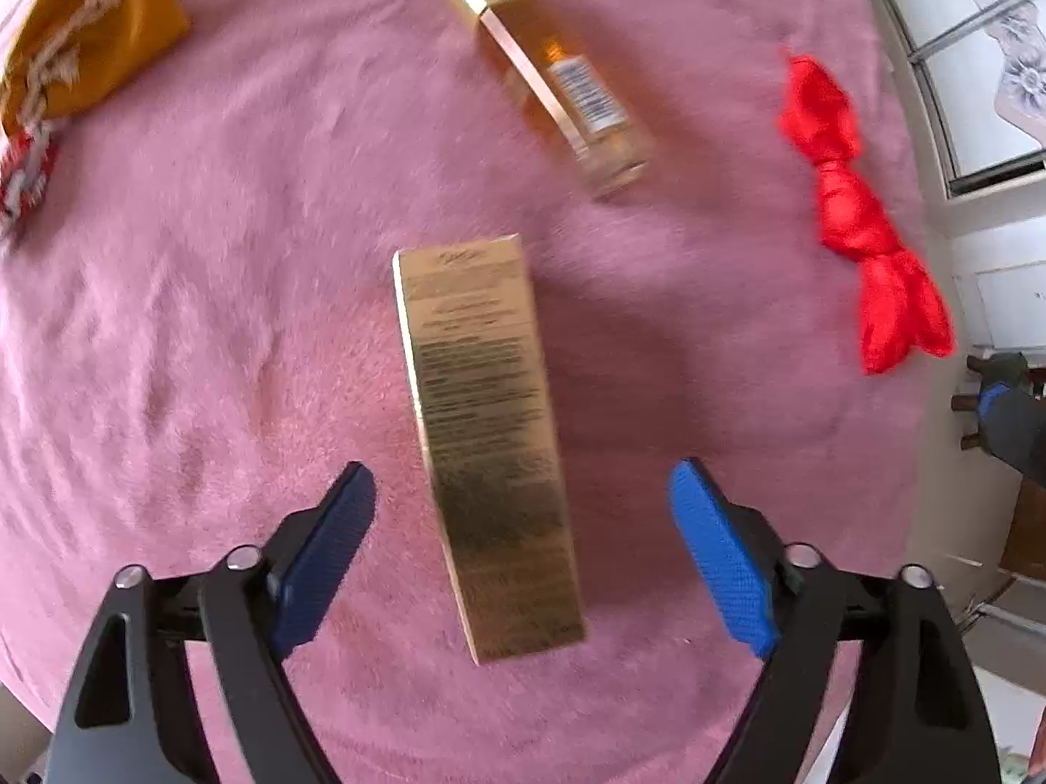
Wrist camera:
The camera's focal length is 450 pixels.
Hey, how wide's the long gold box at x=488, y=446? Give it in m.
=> 0.037 m
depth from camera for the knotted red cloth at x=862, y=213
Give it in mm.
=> 157 mm
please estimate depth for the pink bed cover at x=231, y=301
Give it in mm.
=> 142 mm
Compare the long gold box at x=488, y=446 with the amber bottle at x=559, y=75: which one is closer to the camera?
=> the long gold box
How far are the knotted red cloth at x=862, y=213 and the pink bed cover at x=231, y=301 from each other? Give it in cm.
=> 27.0 cm
